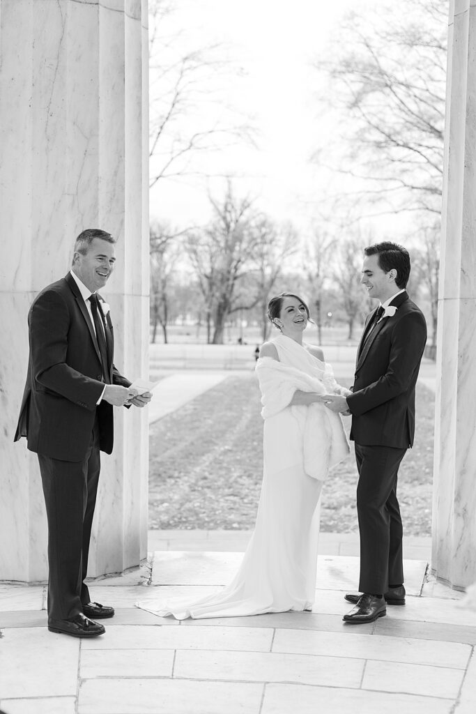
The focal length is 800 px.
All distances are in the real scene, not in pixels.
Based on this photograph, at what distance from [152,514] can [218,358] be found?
2354cm

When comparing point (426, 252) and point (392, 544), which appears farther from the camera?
point (426, 252)

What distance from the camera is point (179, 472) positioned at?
1204 centimetres

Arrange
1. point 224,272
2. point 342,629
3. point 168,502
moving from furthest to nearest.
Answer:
point 224,272 > point 168,502 > point 342,629

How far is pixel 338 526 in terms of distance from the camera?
916cm

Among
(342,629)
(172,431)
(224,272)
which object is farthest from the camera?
(224,272)

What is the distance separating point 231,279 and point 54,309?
3910cm

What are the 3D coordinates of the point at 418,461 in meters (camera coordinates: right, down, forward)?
(2.88, 1.66, 12.82)

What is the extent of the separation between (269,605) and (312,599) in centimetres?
28

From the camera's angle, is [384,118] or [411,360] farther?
[384,118]

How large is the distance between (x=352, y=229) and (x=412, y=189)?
1131cm

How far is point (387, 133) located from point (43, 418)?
13377 mm

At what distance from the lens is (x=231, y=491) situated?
36.6ft

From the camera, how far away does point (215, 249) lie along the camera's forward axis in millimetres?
42031

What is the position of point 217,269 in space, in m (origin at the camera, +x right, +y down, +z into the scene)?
(-1.12, -4.68, 43.03)

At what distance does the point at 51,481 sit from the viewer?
438 cm

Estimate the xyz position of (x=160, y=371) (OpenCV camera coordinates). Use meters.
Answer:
(-2.68, 0.49, 27.83)

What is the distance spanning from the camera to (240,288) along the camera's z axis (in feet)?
147

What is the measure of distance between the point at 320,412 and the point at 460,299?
1.26m

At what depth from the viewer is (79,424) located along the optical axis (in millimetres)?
4363

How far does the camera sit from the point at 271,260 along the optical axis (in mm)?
42812

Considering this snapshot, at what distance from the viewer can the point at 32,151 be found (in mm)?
5344

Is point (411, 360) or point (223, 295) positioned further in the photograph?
point (223, 295)
